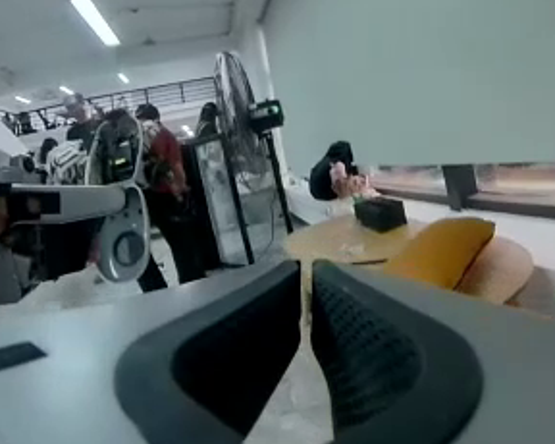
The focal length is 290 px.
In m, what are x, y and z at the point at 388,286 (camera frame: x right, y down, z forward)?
(0.035, 0.022, 0.093)

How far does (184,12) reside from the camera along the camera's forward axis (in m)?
2.595

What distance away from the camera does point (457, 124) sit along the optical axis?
0.961 m

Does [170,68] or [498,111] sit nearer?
[498,111]

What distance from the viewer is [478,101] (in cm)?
82.0

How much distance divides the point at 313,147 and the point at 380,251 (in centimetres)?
173.2

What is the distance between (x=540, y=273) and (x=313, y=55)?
1874 mm

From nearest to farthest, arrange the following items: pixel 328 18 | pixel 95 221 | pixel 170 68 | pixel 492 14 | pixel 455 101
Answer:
pixel 95 221 < pixel 492 14 < pixel 455 101 < pixel 328 18 < pixel 170 68

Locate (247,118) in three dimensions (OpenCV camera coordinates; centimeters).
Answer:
(-16.0, -51.5, 142.3)

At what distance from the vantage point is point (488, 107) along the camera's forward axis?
79.4 centimetres

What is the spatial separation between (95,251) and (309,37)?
2059mm

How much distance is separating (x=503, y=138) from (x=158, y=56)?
155.15 inches

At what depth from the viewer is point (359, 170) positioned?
6.242 feet

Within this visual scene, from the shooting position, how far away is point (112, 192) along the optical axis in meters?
0.242

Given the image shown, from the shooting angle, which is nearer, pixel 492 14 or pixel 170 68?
pixel 492 14

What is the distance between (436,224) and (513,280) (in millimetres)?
231

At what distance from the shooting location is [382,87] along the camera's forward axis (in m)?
1.297

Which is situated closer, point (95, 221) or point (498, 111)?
point (95, 221)

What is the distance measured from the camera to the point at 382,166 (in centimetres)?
161.8

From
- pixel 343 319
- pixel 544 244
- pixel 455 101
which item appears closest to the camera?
pixel 343 319

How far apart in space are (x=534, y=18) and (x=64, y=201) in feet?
3.435

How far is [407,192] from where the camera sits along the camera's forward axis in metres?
1.480

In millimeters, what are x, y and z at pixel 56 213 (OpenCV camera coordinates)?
(-173, 4, 210)
